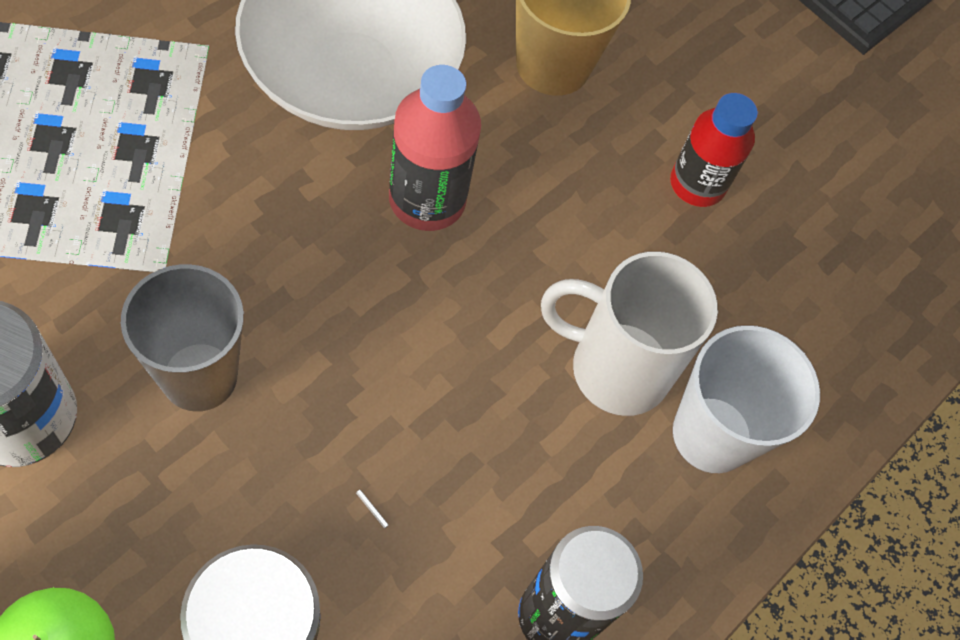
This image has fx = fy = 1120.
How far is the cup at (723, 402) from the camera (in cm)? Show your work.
Actual span ≈ 10.7 cm
Endpoints: (673, 428), (807, 359)
Apparent span = sqrt((807 - 673)^2 + (428 - 359)^2) = 151 px
Depth = focal length * actual span / apparent span = 1120 * 10.7 / 151 = 79.4 cm
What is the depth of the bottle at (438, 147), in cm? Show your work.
Actual span ≈ 5.8 cm
Endpoints: (393, 144), (476, 151)
Apparent span = sqrt((476 - 393)^2 + (151 - 144)^2) = 83 px
Depth = focal length * actual span / apparent span = 1120 * 5.8 / 83 = 78.3 cm
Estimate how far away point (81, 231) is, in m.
0.831
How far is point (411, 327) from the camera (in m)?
0.828
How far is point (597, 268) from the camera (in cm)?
86.8
